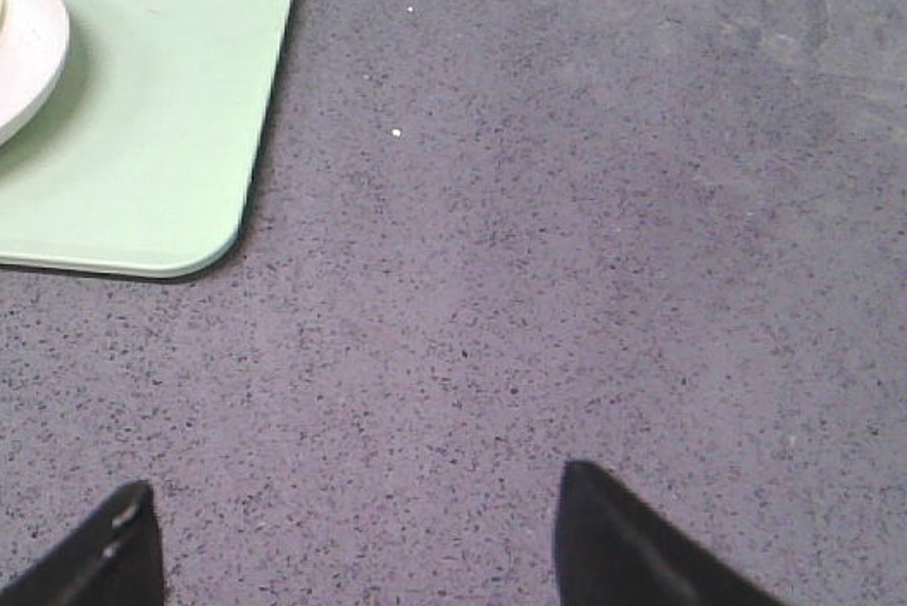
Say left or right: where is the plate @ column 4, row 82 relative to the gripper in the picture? left
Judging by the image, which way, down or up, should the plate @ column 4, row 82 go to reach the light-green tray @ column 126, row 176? down
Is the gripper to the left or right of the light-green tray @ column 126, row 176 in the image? right
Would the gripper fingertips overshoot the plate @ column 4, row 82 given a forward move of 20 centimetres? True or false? false
